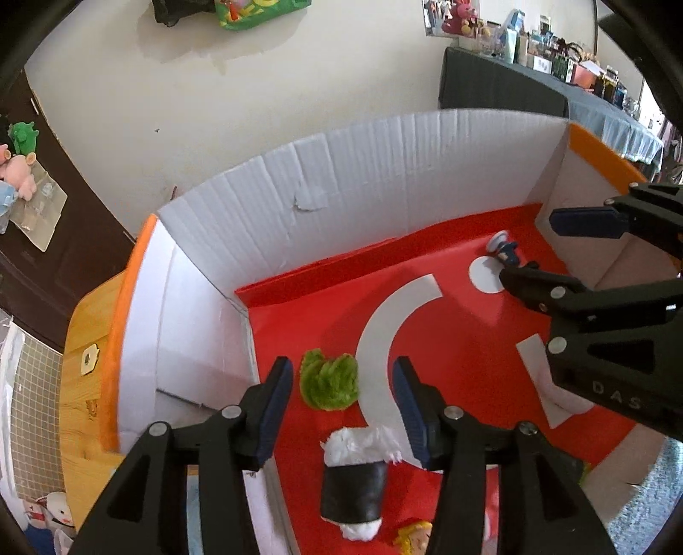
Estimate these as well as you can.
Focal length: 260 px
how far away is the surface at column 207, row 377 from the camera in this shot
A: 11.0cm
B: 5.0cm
A

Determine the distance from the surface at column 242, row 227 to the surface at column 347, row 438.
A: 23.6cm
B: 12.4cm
B

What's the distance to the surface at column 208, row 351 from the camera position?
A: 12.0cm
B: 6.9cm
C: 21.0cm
A

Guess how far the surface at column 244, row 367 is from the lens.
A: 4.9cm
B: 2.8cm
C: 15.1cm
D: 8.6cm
C

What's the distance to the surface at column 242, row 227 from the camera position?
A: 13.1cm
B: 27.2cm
A

